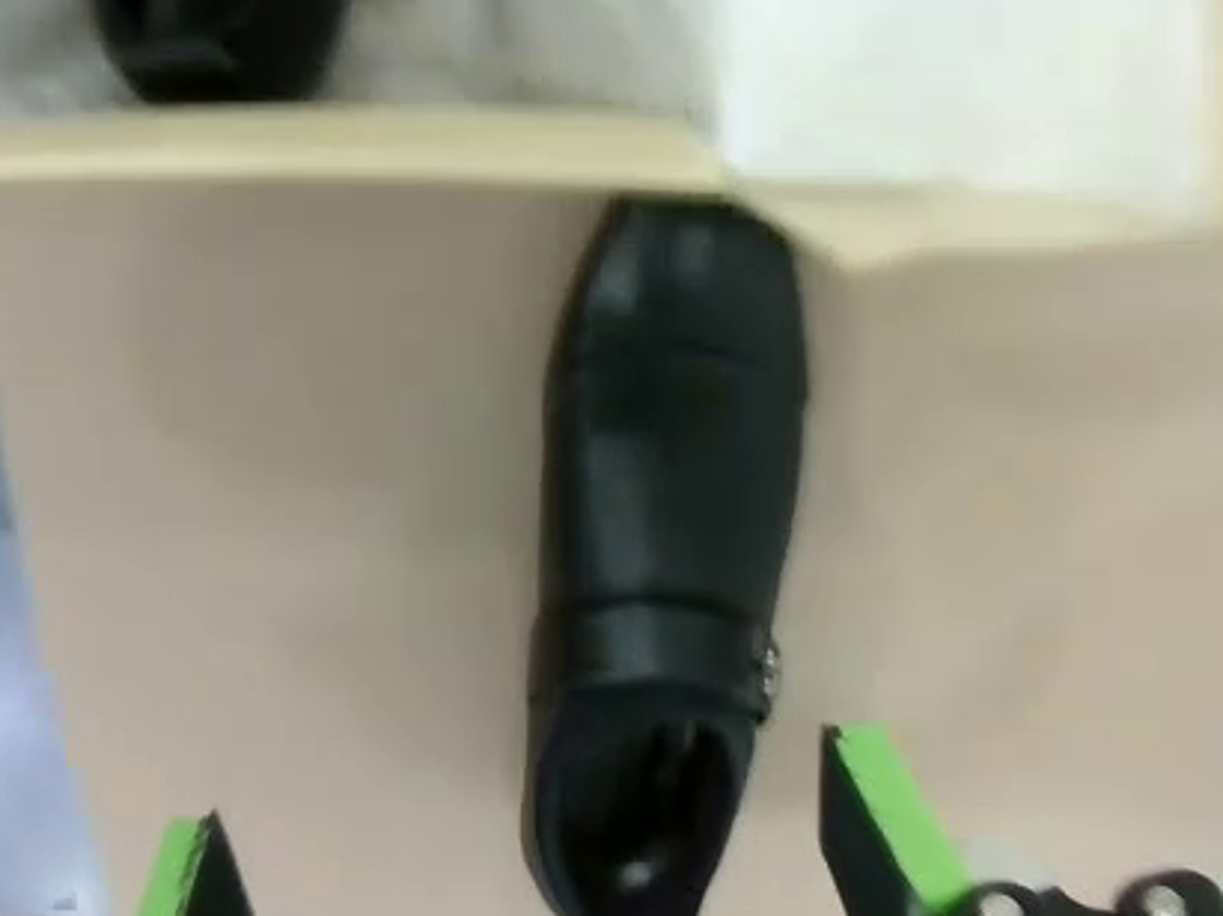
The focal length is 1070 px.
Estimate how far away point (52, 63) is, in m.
0.27
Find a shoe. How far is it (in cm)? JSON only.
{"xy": [673, 382], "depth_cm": 31.1}
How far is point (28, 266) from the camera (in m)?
0.34
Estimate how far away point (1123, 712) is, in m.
0.42
